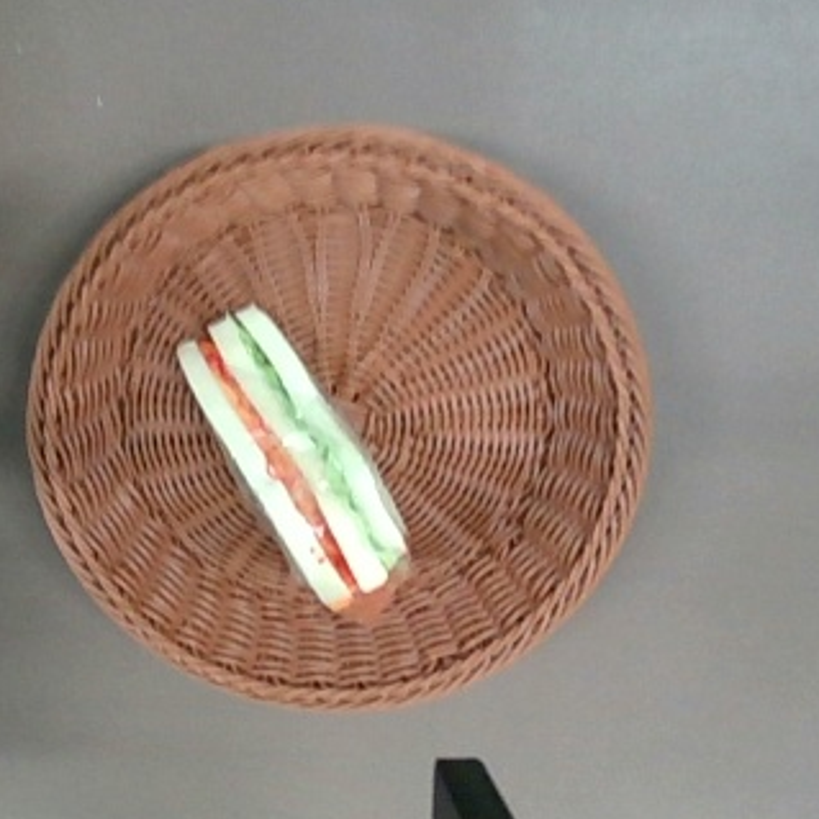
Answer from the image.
the sandwich depth estimate: 0.444 metres
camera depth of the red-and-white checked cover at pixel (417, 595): Not found
